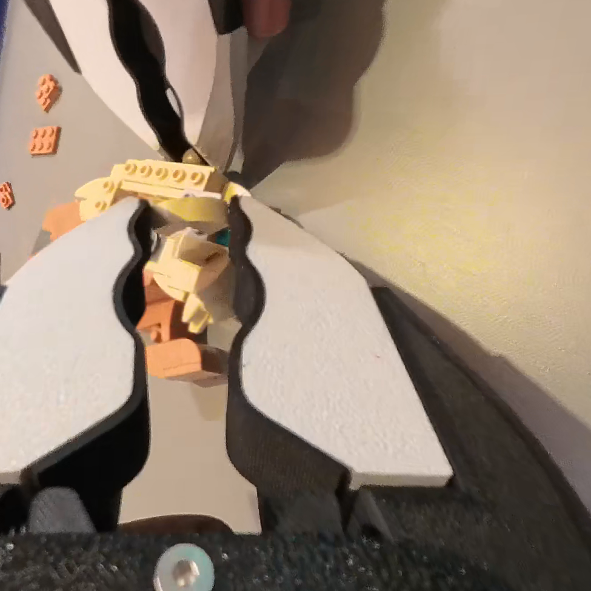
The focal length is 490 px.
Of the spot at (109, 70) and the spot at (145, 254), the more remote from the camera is the spot at (109, 70).
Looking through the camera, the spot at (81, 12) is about 0.149 m away.
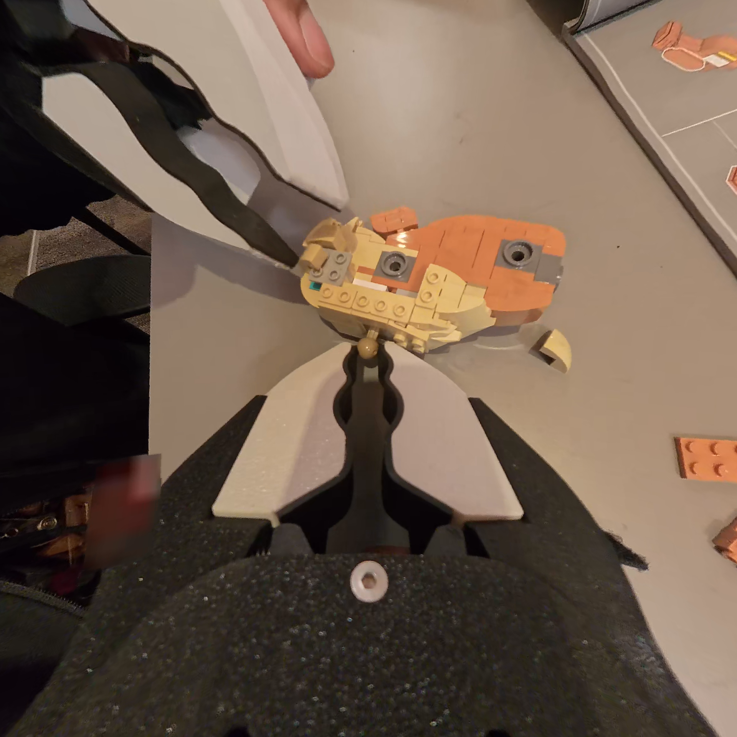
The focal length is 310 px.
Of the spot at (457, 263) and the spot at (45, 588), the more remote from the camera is the spot at (45, 588).
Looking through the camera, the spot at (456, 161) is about 0.189 m away.
